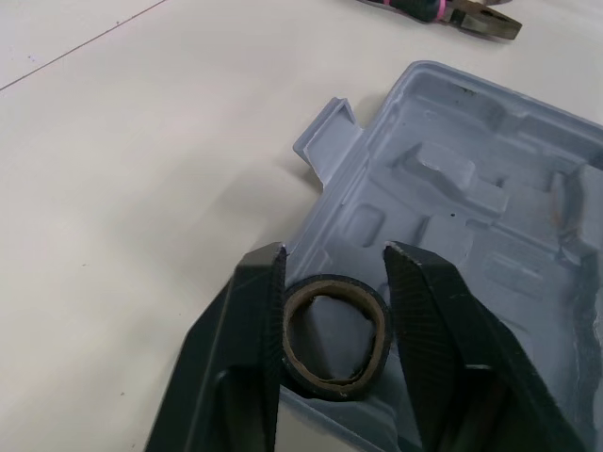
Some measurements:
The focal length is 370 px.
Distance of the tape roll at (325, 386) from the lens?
approximately 11.2 centimeters

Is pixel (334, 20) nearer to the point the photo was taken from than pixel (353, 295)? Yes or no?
no

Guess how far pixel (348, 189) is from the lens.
approximately 16.3 centimeters

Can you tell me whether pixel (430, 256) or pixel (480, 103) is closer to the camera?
pixel (430, 256)

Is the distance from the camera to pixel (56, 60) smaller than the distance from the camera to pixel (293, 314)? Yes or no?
no

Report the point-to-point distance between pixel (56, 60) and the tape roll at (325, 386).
approximately 24.4 centimeters

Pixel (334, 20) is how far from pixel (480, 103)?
approximately 13.3 centimeters

